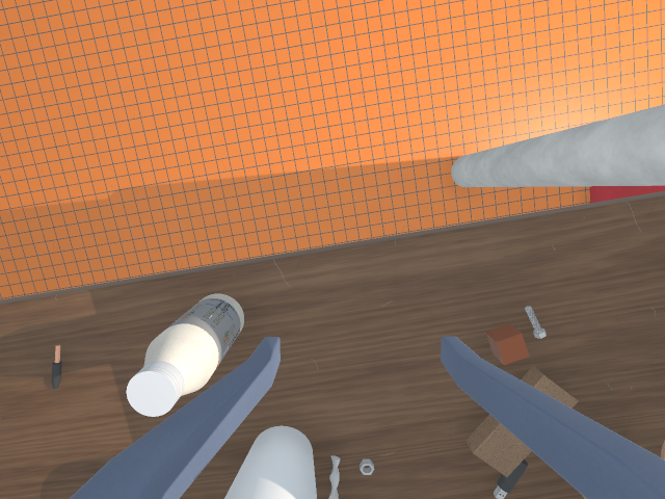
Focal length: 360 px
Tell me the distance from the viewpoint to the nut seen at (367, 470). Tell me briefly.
In camera coordinates, the nut seen at (367, 470) has a depth of 37.3 cm.
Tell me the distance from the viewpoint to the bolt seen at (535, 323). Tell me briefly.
In camera coordinates, the bolt seen at (535, 323) has a depth of 34.2 cm.
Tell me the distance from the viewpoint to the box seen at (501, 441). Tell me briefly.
In camera coordinates, the box seen at (501, 441) has a depth of 34.8 cm.
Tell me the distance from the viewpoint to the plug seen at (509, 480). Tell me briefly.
In camera coordinates, the plug seen at (509, 480) has a depth of 36.4 cm.
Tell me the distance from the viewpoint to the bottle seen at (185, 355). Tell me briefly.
In camera coordinates, the bottle seen at (185, 355) has a depth of 24.3 cm.
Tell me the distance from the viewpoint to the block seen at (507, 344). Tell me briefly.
In camera coordinates, the block seen at (507, 344) has a depth of 32.8 cm.
